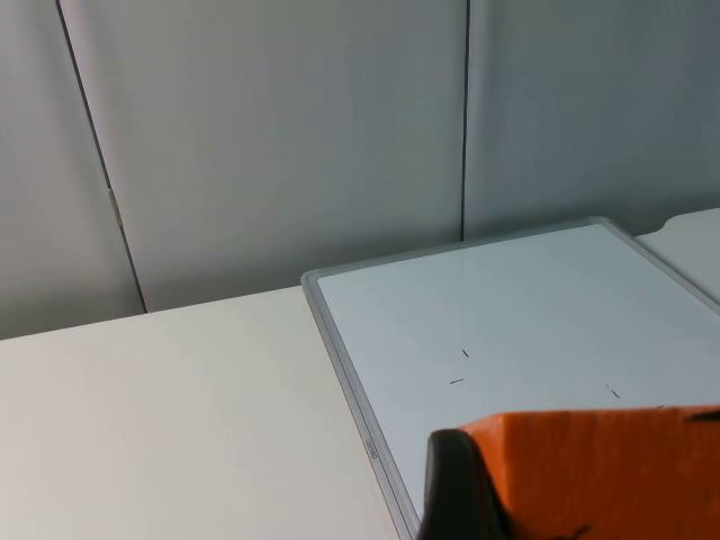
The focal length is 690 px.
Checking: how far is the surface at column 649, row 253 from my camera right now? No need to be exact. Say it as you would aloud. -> seventy-nine centimetres
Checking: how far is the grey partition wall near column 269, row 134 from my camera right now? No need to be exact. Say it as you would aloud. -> seventy-four centimetres
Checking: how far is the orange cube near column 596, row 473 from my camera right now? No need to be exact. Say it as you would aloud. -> eleven centimetres
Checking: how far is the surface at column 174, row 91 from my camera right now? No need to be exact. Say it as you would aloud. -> sixty-nine centimetres
